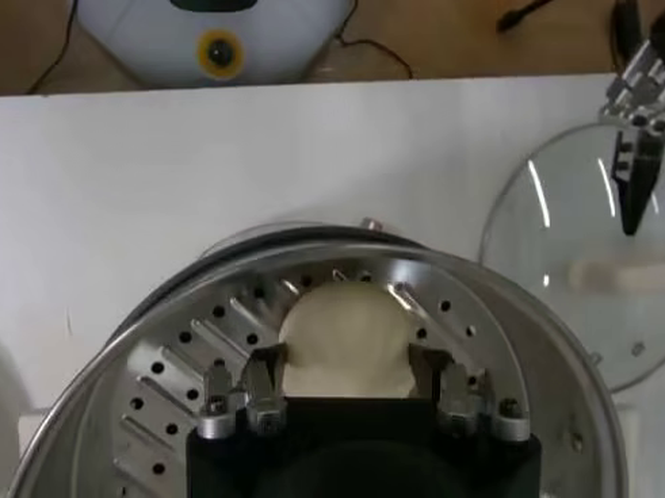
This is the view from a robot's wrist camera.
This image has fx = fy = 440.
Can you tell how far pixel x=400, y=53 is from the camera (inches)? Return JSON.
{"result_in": 41.8}
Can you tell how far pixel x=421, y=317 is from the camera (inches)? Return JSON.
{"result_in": 10.7}
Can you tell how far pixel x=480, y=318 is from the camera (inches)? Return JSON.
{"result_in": 10.9}
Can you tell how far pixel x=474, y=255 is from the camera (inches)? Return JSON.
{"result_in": 17.2}
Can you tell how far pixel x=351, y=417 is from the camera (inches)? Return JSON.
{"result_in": 6.0}
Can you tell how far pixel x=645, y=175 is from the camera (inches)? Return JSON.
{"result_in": 9.4}
